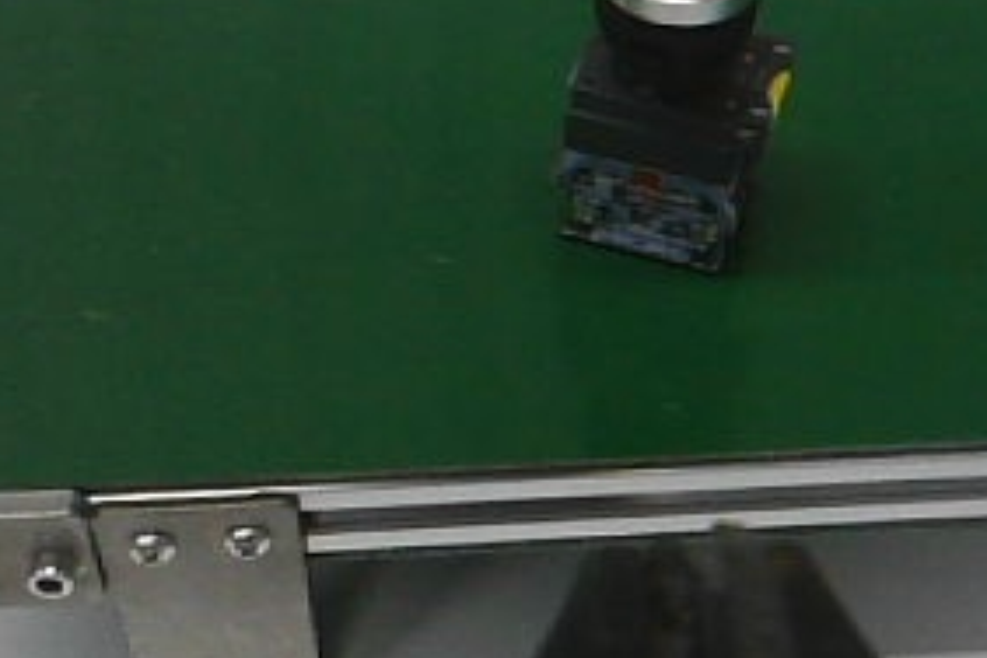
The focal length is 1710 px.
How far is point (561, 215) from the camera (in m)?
0.32
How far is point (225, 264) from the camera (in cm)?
32.1
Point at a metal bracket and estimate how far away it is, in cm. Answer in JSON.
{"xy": [204, 568], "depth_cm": 29.7}
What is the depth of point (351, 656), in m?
0.34
